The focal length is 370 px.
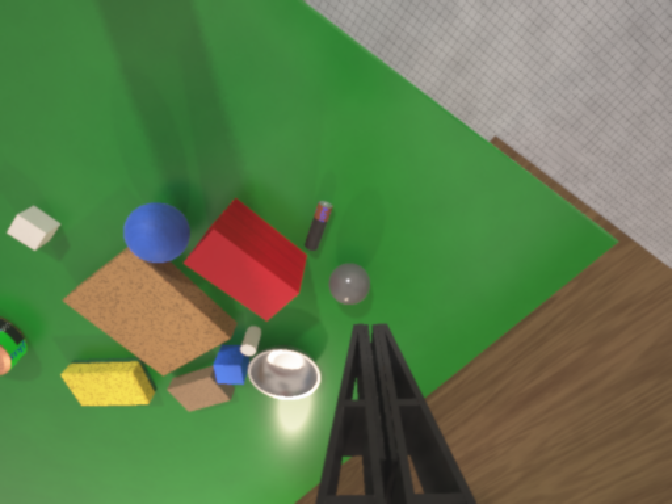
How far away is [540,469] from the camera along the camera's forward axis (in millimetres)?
475

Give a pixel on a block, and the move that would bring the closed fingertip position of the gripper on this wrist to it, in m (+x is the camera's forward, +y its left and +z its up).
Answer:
[250,260], offset (0.217, 0.083, 0.019)

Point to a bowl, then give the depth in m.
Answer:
[284,372], 0.479 m

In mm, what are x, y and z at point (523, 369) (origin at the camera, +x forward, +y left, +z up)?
(572, -290, -182)

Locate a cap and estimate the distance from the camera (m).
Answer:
(251, 340), 0.425 m

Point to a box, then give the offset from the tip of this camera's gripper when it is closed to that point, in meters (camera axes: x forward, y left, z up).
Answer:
(152, 311), offset (0.305, 0.210, -0.040)

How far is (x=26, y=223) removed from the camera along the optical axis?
0.360 meters

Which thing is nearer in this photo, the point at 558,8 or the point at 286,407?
the point at 286,407

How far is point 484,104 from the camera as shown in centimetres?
99.6

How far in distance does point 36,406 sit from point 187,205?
443 millimetres

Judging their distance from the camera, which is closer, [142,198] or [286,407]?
[142,198]

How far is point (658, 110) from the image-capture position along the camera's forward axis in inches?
38.78

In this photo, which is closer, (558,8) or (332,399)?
(332,399)

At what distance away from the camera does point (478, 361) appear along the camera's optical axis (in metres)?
0.661

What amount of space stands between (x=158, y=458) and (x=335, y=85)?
0.635 metres

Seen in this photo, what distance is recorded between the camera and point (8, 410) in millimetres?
555

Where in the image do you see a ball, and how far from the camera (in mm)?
[349,284], 359 mm

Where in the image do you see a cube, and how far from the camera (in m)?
(231, 365), 0.436 m

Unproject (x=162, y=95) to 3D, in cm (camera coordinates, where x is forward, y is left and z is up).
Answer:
(31.3, 14.8, 13.3)

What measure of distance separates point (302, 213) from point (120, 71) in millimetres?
192

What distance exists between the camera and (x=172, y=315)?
40.6 cm

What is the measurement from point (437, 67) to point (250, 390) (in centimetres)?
88.9

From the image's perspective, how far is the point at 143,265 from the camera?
1.224ft
